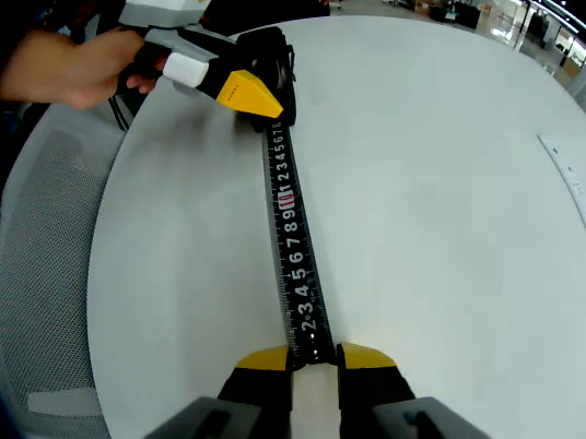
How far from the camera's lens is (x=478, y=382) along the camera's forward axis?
0.087m

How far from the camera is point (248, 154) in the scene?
0.642 ft

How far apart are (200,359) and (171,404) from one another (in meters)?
0.055

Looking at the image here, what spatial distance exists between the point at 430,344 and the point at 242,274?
13.1cm

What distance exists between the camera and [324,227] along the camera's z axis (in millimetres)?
154

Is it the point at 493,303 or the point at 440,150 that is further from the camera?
the point at 440,150

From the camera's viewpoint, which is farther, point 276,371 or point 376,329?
point 376,329

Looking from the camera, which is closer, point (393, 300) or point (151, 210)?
point (393, 300)

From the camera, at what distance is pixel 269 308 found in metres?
0.137

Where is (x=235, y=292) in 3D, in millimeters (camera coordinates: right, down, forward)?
(-39, 48, 146)

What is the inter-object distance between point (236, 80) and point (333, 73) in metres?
0.148

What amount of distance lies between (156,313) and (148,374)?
0.177ft

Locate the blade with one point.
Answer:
(294, 240)

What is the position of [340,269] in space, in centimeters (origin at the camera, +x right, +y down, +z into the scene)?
(3.0, 3.1, 14.1)

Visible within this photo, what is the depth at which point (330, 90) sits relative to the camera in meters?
0.223

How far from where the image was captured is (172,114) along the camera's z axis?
0.263 meters

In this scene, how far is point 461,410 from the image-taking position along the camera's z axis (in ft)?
0.266

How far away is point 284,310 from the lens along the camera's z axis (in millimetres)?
112
